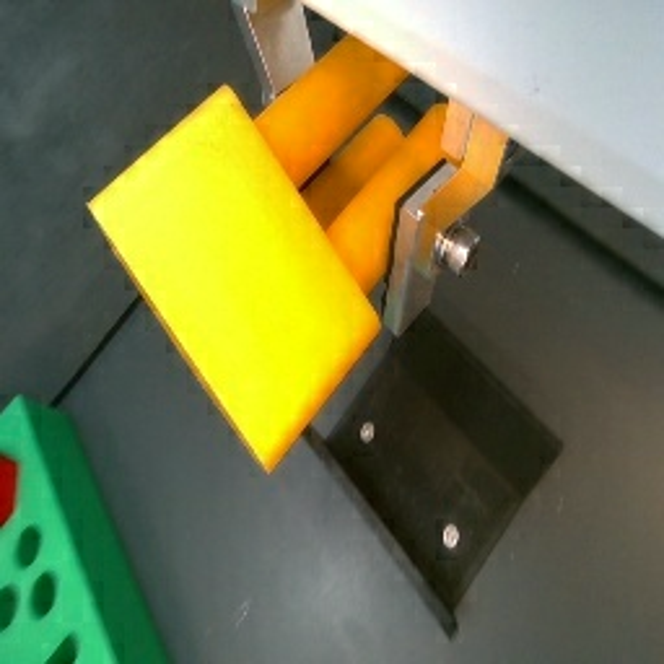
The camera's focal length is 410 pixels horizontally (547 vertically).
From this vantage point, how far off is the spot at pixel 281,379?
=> Roughly 9.9 cm from the viewpoint.
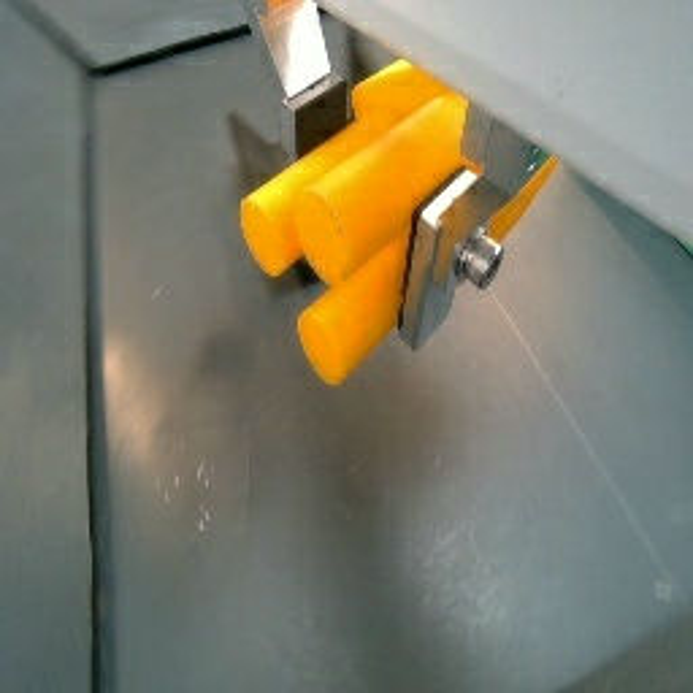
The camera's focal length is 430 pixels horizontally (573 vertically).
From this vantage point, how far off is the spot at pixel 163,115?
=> Roughly 39.0 cm from the viewpoint.
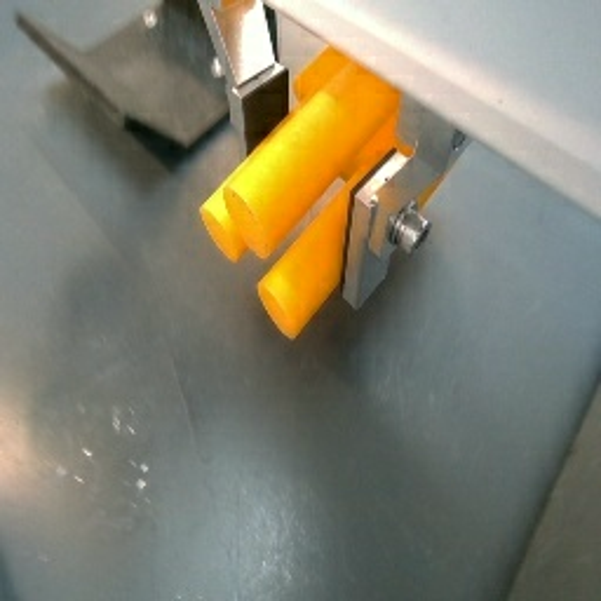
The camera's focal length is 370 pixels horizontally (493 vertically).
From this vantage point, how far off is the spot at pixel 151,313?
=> Roughly 16.7 cm from the viewpoint.
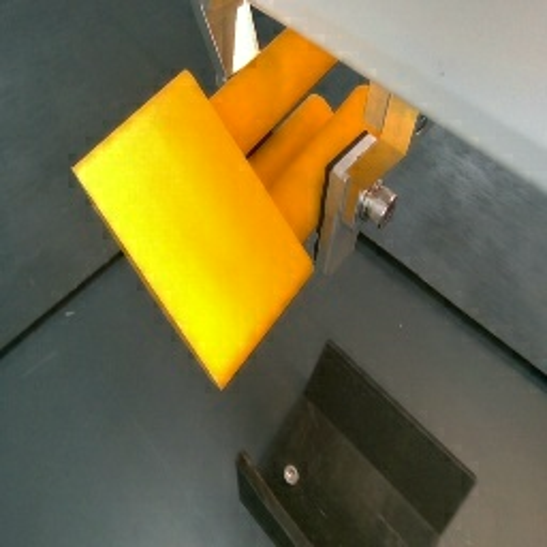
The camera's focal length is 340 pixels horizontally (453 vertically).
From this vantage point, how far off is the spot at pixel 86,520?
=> Roughly 23.1 cm from the viewpoint.
